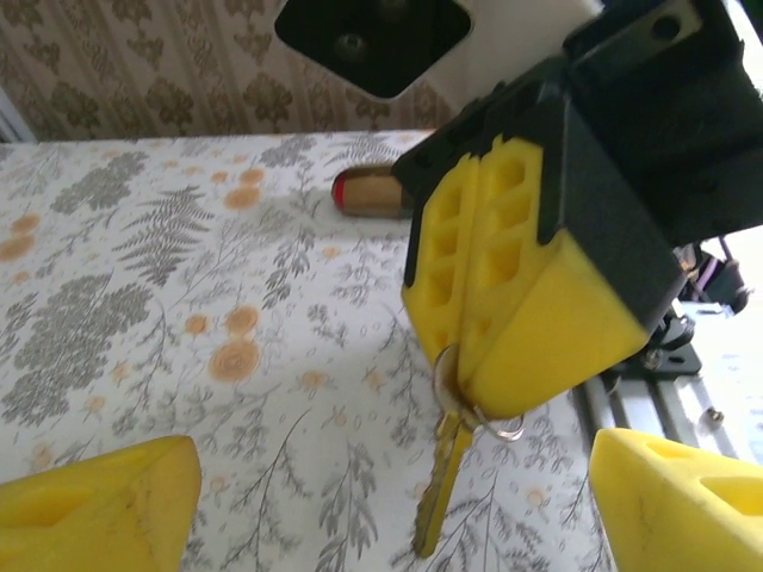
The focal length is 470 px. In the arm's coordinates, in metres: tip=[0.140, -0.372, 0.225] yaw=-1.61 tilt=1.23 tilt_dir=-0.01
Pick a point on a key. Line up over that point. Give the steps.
Key: pixel (457, 428)
Where the gripper would land: below the picture
Offset right in the picture: about 0.013 m
Offset up in the picture: about 0.005 m
Picture right, in the arm's axes = (cos(yaw), sin(yaw)) = (cos(-1.61), sin(-1.61)) = (-0.039, -0.999)
Picture up, in the arm's axes = (-sin(yaw), cos(yaw)) = (0.999, -0.039)
Move = offset right * picture right + offset up * picture up = 0.013 * (-0.039, -0.999) + 0.005 * (0.999, -0.039) = (0.004, -0.013) m
New position = tip + move = (0.140, -0.372) + (0.004, -0.013) = (0.144, -0.385) m
Distance to move = sqrt(0.004^2 + (-0.013)^2) = 0.014 m
Lined up before the move (within 0.02 m)? 0.014 < 0.02, so yes
